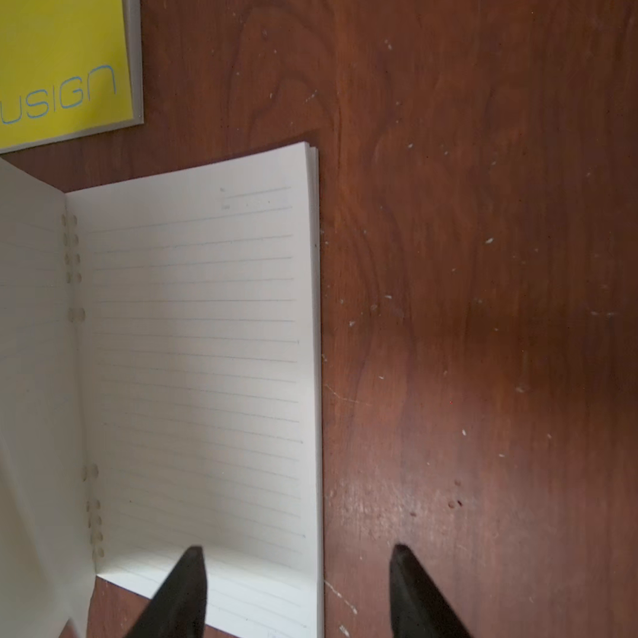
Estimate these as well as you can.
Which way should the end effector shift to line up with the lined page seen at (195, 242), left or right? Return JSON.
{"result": "left"}

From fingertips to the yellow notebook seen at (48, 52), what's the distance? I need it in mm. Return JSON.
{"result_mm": 260}

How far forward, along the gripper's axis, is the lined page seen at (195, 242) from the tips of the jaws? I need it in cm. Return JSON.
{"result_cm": 11.8}

